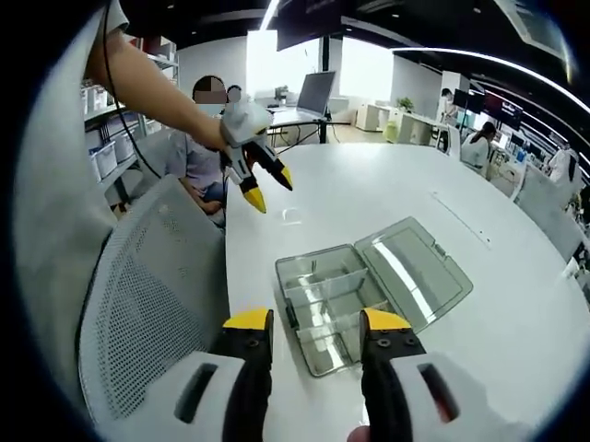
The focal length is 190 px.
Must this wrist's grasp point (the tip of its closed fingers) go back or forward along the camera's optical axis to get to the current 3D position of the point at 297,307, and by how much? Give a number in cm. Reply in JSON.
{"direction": "forward", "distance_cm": 12.2}

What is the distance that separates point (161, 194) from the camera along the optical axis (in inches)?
8.98

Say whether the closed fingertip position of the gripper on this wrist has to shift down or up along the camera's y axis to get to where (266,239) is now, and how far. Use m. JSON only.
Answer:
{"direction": "up", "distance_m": 0.027}

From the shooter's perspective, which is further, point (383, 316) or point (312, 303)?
point (312, 303)

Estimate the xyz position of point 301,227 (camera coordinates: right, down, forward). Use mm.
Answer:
(-16, 7, 382)

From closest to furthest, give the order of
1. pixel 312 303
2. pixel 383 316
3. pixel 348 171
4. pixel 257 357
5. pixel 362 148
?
pixel 257 357
pixel 383 316
pixel 312 303
pixel 348 171
pixel 362 148

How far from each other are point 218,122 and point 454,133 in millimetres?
2260

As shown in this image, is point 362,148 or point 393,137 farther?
point 393,137

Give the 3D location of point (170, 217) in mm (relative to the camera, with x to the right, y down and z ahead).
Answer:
(-209, -10, 236)

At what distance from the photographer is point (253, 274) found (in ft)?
0.960

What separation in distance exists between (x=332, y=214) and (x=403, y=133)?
3.914 metres

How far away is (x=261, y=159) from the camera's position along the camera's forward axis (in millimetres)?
352

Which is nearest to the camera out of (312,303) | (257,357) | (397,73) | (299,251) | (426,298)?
(257,357)

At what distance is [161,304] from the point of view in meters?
0.164

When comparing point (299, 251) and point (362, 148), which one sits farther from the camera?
point (362, 148)

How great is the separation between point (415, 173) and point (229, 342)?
0.749 meters

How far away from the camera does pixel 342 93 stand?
12.090 ft

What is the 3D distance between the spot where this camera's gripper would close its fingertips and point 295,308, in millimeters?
139

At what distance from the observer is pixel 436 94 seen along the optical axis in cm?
369.3

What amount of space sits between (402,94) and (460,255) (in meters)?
5.242

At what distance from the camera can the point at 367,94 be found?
3.730 metres

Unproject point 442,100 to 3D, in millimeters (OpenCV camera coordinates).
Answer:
(3442, -3207, 3373)

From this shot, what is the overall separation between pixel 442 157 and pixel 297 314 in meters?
1.139

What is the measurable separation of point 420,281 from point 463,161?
206.7 cm

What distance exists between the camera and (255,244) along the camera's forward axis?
34.5 centimetres

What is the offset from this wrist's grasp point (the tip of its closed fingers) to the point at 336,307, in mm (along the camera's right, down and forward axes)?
(26, 60, 124)

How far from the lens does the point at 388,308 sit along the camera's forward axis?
0.204 meters
